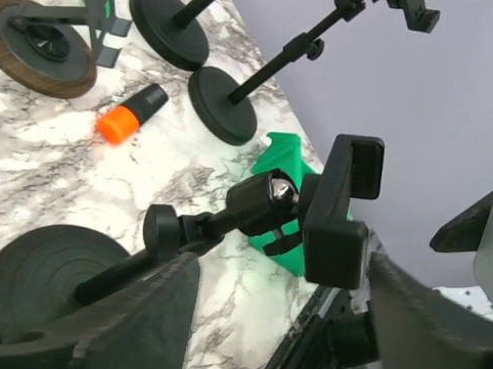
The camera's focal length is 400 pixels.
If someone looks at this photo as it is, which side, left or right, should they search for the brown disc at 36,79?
Left

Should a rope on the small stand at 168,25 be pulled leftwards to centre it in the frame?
No

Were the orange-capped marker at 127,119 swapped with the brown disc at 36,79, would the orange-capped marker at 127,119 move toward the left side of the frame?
Yes

